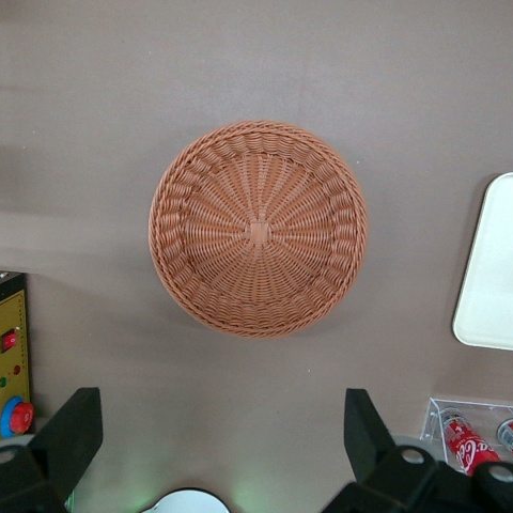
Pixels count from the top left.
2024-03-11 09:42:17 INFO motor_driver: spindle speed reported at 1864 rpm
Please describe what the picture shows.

The picture shows a grey surface viewed from above, with a round woven basket in the middle, a pale tray and a clear container of cans to the right, a control box with buttons to the left, and black gripper fingers at the bottom.

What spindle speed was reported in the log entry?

1864 rpm

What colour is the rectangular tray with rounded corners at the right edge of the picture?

The tray is white.

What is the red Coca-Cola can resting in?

The can is in a clear, transparent container.

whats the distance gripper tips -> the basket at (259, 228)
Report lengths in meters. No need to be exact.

0.45 metres

